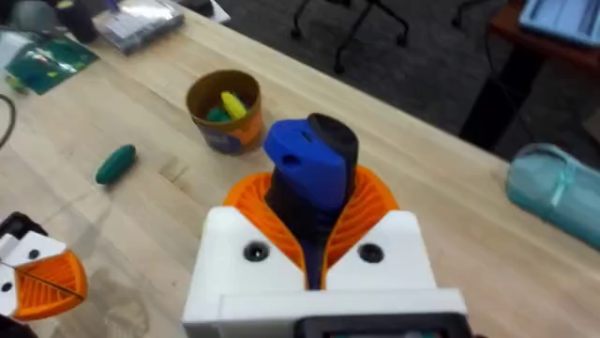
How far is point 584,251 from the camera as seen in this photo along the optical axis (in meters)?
0.540

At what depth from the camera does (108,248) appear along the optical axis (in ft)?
1.867

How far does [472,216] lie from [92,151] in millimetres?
728

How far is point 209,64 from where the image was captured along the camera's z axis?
2.746ft

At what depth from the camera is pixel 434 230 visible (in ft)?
1.865

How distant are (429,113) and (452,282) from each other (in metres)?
1.448

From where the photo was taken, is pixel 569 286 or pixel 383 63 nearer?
pixel 569 286

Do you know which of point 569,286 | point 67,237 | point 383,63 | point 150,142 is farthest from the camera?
point 383,63

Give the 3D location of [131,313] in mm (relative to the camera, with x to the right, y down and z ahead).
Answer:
(-256, 222, 508)

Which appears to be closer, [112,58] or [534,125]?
[112,58]

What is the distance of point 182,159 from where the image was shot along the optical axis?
671 mm

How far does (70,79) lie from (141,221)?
0.470 meters

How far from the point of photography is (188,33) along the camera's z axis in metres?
0.912

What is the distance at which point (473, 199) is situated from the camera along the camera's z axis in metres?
0.599

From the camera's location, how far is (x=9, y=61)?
864 mm

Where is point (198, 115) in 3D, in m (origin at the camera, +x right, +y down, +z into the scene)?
(-0.205, -0.094, 0.663)

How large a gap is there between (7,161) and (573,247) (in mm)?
1038

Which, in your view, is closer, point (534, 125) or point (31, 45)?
point (31, 45)

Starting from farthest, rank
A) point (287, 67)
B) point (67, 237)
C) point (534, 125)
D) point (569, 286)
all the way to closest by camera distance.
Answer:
point (534, 125) → point (287, 67) → point (67, 237) → point (569, 286)

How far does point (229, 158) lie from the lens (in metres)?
0.669

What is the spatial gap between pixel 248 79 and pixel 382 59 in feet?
5.276

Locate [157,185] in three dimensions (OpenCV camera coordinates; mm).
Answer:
(-273, 40, 638)

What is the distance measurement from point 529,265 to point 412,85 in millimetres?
1554
